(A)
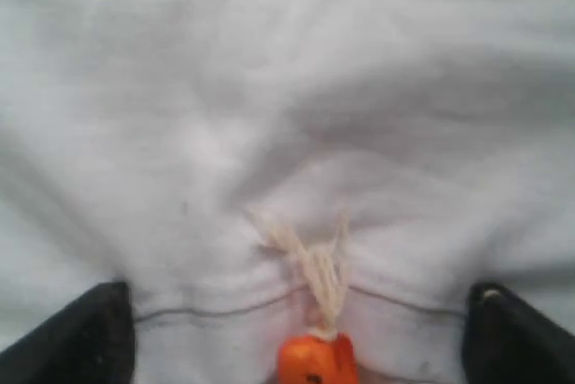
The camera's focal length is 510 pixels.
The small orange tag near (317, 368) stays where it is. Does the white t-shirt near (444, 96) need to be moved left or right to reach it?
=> Left
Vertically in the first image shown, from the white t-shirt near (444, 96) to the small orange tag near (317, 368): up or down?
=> Down
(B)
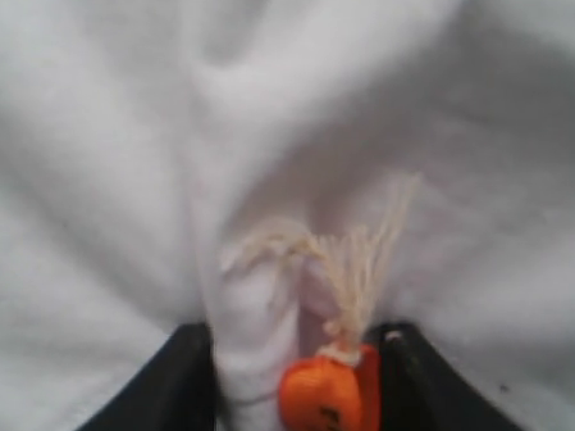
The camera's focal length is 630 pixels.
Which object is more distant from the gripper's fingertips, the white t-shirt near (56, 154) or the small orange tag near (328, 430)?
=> The white t-shirt
